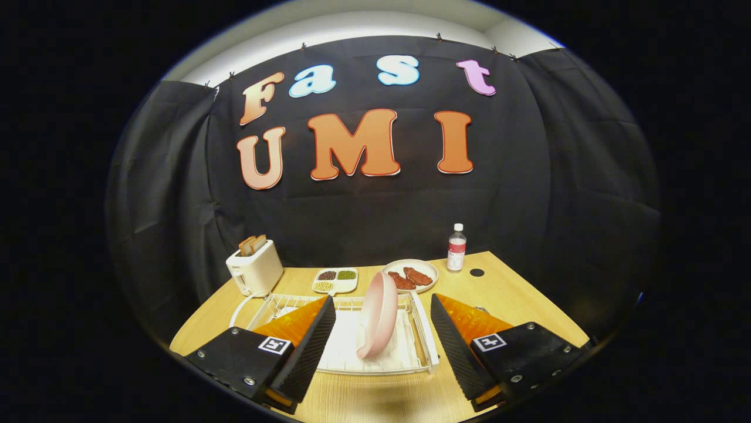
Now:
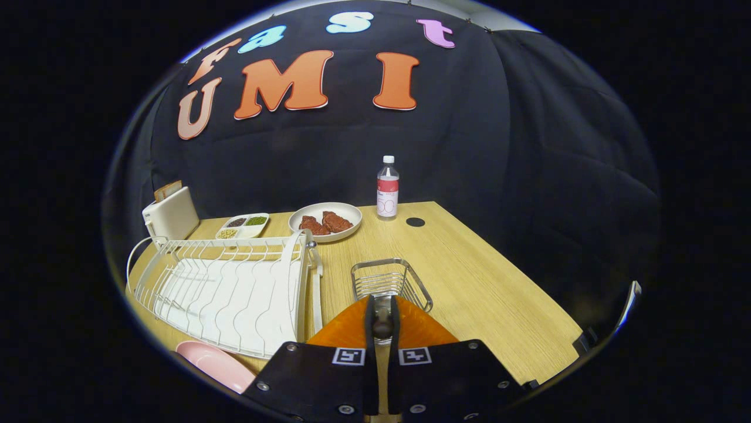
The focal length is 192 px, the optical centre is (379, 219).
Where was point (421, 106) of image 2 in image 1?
[476, 167]
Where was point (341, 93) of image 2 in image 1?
[410, 159]
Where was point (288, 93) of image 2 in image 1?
[362, 158]
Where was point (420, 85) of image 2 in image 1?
[474, 144]
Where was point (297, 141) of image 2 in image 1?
[375, 205]
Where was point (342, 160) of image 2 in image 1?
[415, 221]
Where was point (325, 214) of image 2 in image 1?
[406, 269]
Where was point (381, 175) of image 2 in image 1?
[452, 239]
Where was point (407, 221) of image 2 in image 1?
[470, 272]
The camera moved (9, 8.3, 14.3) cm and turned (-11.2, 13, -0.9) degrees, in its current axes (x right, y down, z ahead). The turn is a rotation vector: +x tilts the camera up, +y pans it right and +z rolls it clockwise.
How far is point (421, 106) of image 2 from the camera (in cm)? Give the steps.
Match in image 1: (476, 167)
Lens distortion: too large to triangulate
Depth by eye ≈ 54.9 cm
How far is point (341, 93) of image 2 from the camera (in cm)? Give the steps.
Match in image 1: (410, 159)
Lens distortion: too large to triangulate
Depth by eye ≈ 47.9 cm
